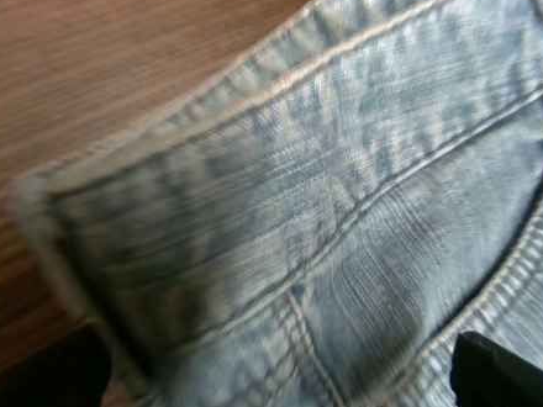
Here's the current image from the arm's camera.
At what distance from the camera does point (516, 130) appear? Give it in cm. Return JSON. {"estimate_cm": 11.5}
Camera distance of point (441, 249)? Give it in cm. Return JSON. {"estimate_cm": 11.1}
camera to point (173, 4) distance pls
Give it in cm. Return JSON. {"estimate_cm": 13.2}
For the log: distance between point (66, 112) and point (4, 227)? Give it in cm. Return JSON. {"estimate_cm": 3.6}
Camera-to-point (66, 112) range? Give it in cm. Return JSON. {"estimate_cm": 11.9}
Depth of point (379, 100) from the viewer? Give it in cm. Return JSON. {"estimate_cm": 9.9}
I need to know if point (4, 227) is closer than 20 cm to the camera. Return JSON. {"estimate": true}
